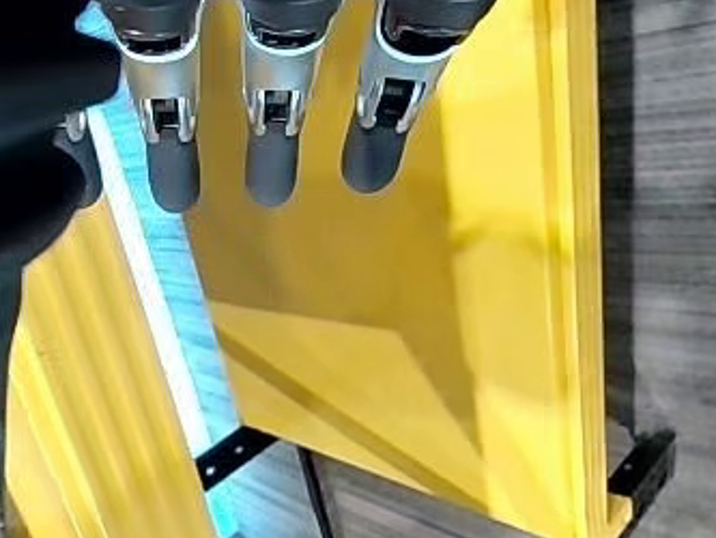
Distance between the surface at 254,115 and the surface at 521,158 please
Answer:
Estimated: 0.343 metres.
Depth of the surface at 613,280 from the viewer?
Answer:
Approximately 0.702 metres.
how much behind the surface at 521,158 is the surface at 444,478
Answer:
Just about 0.179 metres.
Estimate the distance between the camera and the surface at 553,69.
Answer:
Around 0.457 metres.
